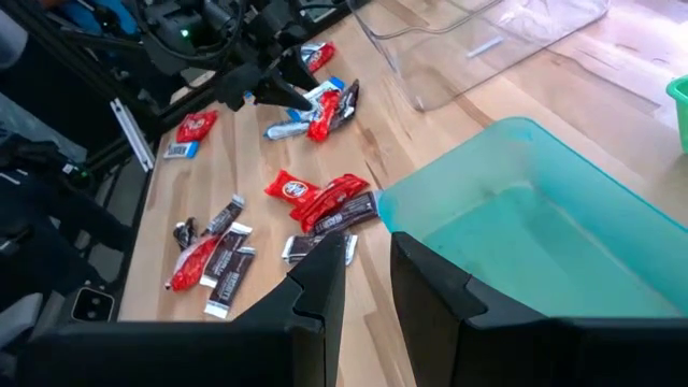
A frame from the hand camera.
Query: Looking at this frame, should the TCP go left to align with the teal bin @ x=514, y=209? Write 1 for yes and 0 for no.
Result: 0
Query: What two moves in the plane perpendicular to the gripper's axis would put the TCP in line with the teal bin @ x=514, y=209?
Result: right by 12.7 cm, then down by 5.5 cm
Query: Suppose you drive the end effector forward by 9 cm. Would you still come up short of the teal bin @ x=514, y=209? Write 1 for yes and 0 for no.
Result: 1
